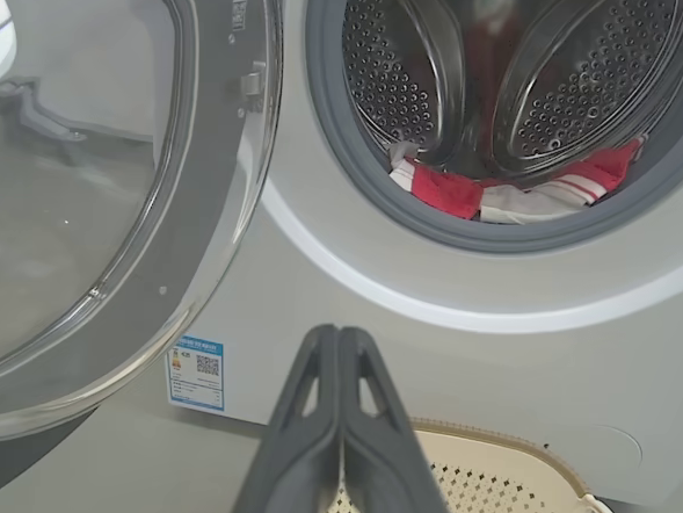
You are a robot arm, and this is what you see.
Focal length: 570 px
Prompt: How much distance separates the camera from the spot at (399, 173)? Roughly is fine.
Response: 47 cm

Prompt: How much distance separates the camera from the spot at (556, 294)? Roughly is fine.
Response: 48 cm

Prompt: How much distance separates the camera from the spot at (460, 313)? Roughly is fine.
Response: 49 cm

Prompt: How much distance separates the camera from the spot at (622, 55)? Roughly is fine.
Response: 68 cm

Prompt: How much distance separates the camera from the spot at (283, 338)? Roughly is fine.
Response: 52 cm

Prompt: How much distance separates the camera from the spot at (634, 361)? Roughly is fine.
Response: 48 cm

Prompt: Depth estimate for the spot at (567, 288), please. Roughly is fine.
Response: 47 cm

